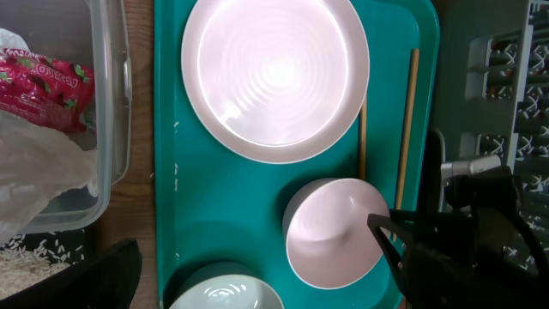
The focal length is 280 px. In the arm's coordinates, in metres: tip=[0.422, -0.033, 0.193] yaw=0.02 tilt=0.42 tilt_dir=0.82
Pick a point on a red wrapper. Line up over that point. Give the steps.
Red wrapper: at (43, 81)
Where the gripper would land: (215, 159)
Offset right in the image ≈ -0.123 m
Offset up in the image ≈ 0.067 m
Image right, in the arm's axes = (cos(yaw), sin(yaw)) = (cos(0.02), sin(0.02)) = (1.000, 0.020)
Image up, in the arm's axes = (-sin(yaw), cos(yaw)) = (-0.020, 1.000)
Move = offset right × image right + offset up × image up = -0.123 × (1.000, 0.020) + 0.067 × (-0.020, 1.000) = (-0.124, 0.065) m
Target = tip + move = (0.422, -0.033) + (-0.124, 0.065) = (0.298, 0.032) m
Length of the move = √((-0.124)² + 0.065²) = 0.140 m
Lined up before moving (within 0.02 m)? 0.140 ≥ 0.02, so no
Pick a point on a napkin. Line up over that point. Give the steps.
Napkin: at (34, 172)
Where the gripper would land: (215, 159)
Offset right in the image ≈ -0.110 m
Offset up in the image ≈ 0.013 m (measured parallel to the ground, though from here the point appears below the landing spot)
Image right, in the arm's axes = (cos(yaw), sin(yaw)) = (cos(0.02), sin(0.02)) = (1.000, 0.020)
Image up, in the arm's axes = (-sin(yaw), cos(yaw)) = (-0.020, 1.000)
Move = offset right × image right + offset up × image up = -0.110 × (1.000, 0.020) + 0.013 × (-0.020, 1.000) = (-0.110, 0.011) m
Target = tip + move = (0.422, -0.033) + (-0.110, 0.011) = (0.312, -0.022) m
Length of the move = √((-0.110)² + 0.011²) = 0.111 m
Lined up before moving (within 0.02 m)? 0.111 ≥ 0.02, so no
